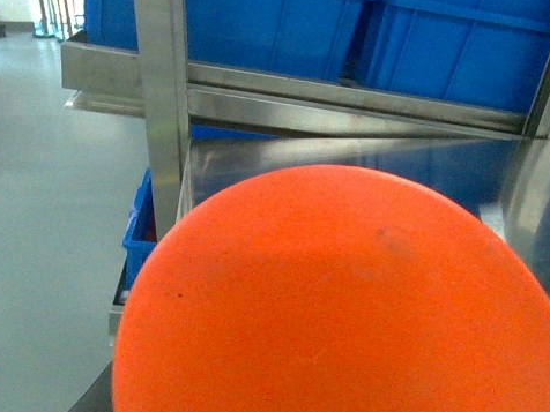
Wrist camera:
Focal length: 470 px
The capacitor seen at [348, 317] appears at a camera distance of 6.3 centimeters.
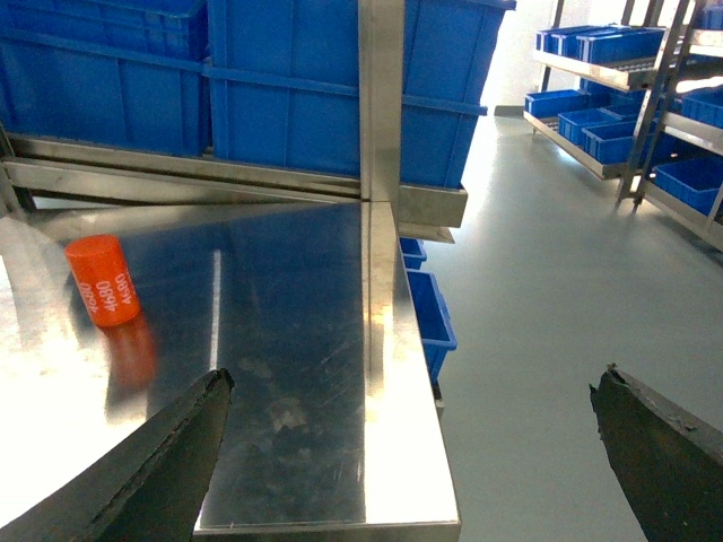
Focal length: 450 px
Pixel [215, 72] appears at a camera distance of 71.6 centimeters.
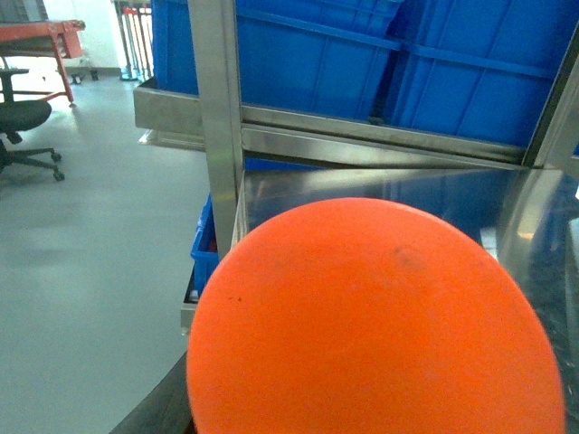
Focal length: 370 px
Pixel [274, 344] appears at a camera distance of 6.2 centimeters.
